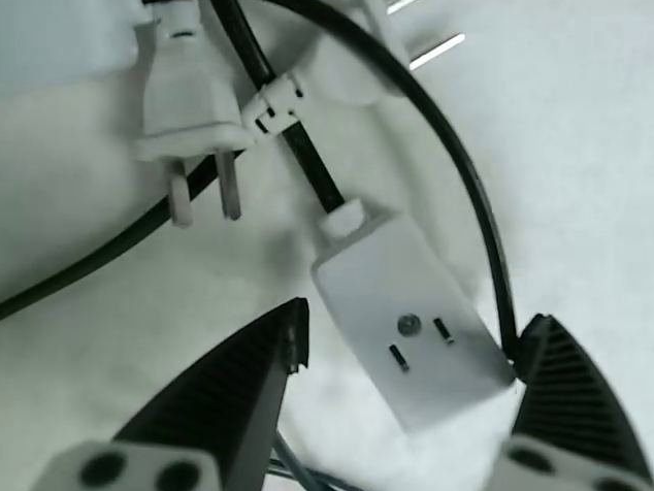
Q: Is point (92,336) or is point (436,119) the farther one from the camera?
A: It's point (92,336).
Q: From this vantage point, how far off is point (14,313)?
A: 5.3 inches or so.
Q: Which lies at a shorter distance from the camera: point (368,129) or the loose two-prong plug at (188,96)?
A: The loose two-prong plug at (188,96), it seems.
